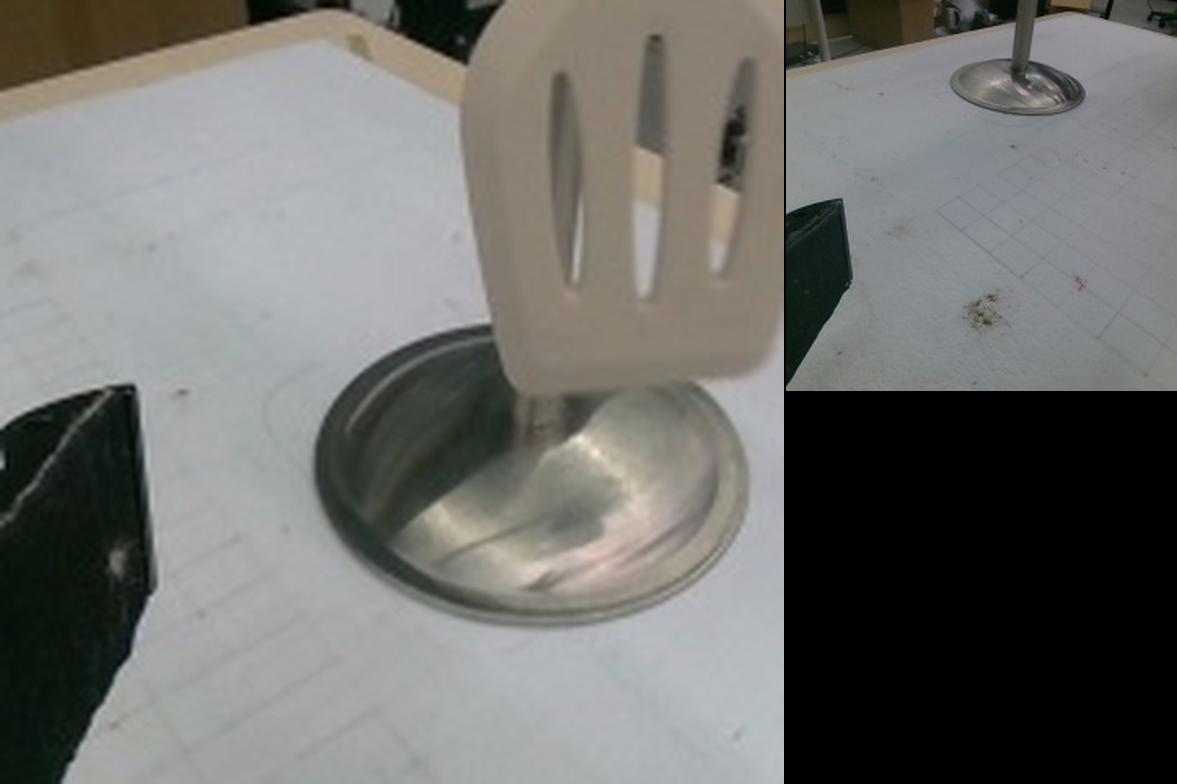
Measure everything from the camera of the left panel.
* **farther from lens, pixel (x=357, y=138) or pixel (x=366, y=400):** pixel (x=357, y=138)
* **pixel (x=444, y=247) depth (from camera):** 44.1 cm
* **pixel (x=764, y=164)–pixel (x=221, y=138) distance:** 40.6 cm
* **pixel (x=6, y=383) distance from viewpoint:** 37.5 cm
* **extra camera distance pixel (x=28, y=208) compared to pixel (x=764, y=164):** 29.8 cm
